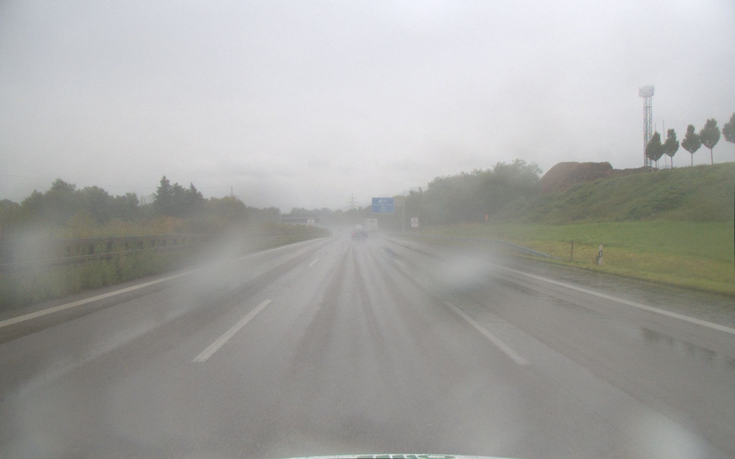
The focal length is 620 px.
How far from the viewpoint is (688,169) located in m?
72.4

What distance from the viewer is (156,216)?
23.3 m

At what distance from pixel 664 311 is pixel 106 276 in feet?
42.7

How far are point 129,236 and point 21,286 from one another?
849 cm

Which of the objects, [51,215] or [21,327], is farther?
[51,215]

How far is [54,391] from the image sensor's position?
19.4ft

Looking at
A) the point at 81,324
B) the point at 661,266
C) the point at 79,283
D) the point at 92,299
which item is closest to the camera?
the point at 81,324

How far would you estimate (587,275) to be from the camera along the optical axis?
974 inches

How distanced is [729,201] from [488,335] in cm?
4886

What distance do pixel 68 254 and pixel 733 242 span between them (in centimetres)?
2894

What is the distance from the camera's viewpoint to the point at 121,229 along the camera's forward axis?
811 inches

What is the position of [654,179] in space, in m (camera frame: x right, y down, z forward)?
(34.42, -5.43, 75.74)

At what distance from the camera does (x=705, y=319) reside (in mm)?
10755

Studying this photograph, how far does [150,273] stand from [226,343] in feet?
37.9

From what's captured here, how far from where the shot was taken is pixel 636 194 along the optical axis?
73.8 meters

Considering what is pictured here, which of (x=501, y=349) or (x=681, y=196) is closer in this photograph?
(x=501, y=349)

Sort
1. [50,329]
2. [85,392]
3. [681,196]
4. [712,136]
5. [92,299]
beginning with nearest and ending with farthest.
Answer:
[85,392] < [50,329] < [92,299] < [681,196] < [712,136]

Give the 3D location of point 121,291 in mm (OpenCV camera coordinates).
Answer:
(-5926, 1462, 14503)

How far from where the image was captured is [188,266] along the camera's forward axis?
23.0m

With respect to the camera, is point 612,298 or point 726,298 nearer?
point 612,298

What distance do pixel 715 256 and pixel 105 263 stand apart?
22540 mm

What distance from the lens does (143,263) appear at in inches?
734

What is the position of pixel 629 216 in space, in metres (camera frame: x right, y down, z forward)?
(26.12, -0.90, 63.08)
